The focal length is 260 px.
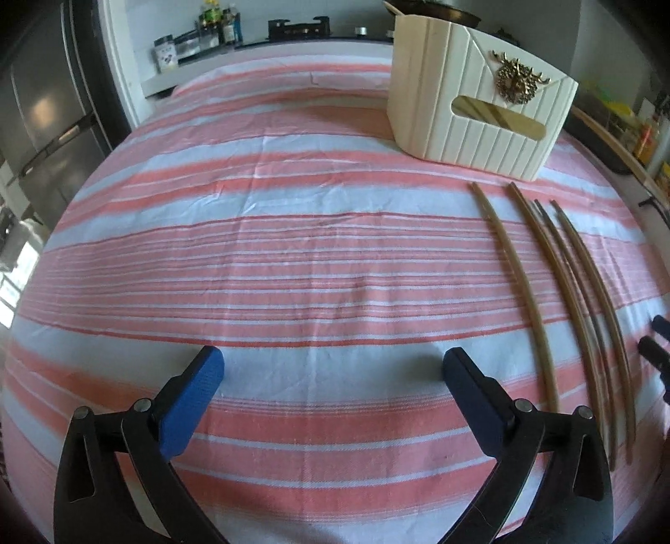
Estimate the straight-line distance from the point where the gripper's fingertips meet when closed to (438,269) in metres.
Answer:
0.07

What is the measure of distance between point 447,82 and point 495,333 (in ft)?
0.56

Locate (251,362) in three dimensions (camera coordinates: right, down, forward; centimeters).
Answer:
(-3.7, 3.8, 10.8)

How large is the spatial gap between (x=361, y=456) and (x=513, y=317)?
0.352ft

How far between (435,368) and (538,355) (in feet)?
0.22

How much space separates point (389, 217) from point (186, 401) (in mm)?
144

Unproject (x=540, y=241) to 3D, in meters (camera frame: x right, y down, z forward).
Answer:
(0.158, -0.027, 0.149)

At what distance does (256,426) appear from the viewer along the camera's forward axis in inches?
3.66

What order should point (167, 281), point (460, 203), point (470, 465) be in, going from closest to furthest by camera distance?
point (470, 465)
point (167, 281)
point (460, 203)

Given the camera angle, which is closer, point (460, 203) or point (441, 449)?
point (441, 449)

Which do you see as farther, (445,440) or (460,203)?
(460,203)

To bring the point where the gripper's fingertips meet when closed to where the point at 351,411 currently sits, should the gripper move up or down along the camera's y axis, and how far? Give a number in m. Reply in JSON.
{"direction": "down", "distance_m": 0.021}

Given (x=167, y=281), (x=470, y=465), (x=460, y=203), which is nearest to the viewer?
(x=470, y=465)

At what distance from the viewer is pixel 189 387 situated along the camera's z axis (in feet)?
0.25

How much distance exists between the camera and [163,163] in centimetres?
20.2

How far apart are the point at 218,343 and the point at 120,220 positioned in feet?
0.52

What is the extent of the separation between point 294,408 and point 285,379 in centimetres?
1.4

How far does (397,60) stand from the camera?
17.5 centimetres

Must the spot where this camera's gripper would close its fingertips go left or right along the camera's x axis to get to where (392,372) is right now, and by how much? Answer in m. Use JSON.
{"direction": "right", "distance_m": 0.027}

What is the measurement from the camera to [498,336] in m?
0.11

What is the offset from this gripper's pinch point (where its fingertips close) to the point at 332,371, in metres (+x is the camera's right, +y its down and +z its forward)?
(0.000, 0.006, -0.024)

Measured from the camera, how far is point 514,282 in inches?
5.13

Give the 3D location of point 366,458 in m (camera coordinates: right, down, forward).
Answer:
(0.014, 0.074, 0.086)

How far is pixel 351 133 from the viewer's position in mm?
216

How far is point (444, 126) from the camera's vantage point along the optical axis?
16.5 centimetres

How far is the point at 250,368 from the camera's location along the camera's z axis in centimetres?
10.7
